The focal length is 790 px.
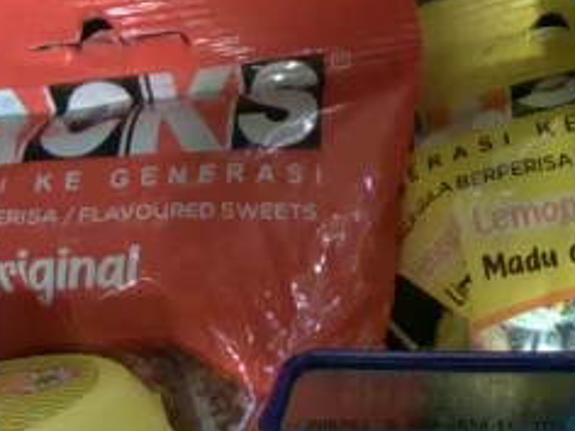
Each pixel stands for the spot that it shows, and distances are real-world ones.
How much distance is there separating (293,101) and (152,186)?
0.03 meters

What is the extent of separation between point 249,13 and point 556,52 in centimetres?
5.4

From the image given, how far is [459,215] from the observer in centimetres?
13.4

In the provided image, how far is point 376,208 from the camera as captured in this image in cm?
13.9

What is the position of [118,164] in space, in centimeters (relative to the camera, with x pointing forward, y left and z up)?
(13.9, 2.7, 0.8)

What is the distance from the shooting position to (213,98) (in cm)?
14.3

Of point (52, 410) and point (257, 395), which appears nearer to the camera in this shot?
point (52, 410)

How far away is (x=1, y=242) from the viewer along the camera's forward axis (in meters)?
0.14

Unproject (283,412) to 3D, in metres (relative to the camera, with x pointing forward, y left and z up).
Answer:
(0.079, 0.000, -0.020)

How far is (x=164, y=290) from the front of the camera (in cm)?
13.2

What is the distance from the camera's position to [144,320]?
0.431ft

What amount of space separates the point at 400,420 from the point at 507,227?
62mm

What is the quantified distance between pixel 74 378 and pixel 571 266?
7.8 cm

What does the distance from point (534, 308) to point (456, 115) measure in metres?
0.04

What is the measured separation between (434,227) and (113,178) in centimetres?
5.4

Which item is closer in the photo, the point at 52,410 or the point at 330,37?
the point at 52,410

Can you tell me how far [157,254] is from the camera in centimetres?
13.2

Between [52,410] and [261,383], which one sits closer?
[52,410]

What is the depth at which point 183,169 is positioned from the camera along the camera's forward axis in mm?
137

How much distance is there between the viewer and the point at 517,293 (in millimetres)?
129

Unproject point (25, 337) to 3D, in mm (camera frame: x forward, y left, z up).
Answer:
(135, 40, -19)
